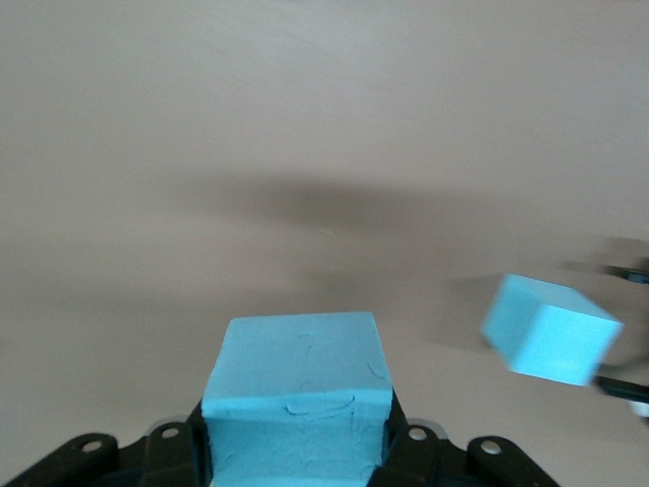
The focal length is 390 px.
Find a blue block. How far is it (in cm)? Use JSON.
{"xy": [298, 395], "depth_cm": 12.5}
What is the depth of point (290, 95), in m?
0.284
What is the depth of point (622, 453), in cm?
41.2
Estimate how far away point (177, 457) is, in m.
0.104
